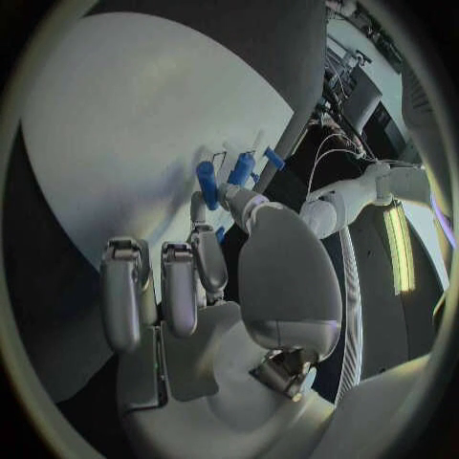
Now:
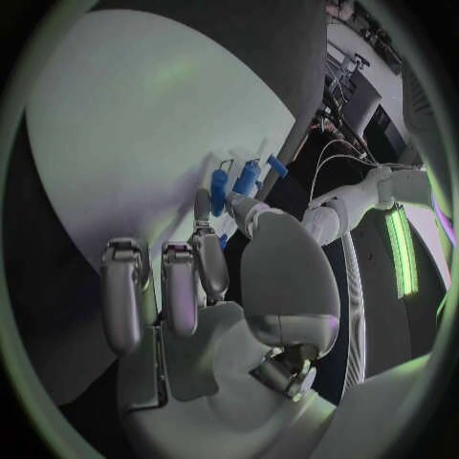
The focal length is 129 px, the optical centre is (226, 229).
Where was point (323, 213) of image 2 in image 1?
[321, 207]
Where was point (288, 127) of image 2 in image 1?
[286, 119]
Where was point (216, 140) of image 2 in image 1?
[209, 132]
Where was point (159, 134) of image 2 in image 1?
[150, 129]
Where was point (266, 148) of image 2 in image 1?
[262, 140]
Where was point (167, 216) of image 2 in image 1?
[162, 209]
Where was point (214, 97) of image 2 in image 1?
[206, 89]
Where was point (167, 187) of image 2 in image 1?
[160, 181]
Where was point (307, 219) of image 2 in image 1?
[304, 212]
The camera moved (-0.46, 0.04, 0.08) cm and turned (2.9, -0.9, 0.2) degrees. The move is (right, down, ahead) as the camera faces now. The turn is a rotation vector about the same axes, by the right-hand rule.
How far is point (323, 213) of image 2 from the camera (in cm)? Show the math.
Same point in image 1: (321, 207)
Lens distortion: too large to triangulate
Depth ~ 28.0 cm
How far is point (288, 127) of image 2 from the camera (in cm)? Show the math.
Same point in image 1: (286, 119)
Lens distortion: too large to triangulate
Depth ~ 23.7 cm
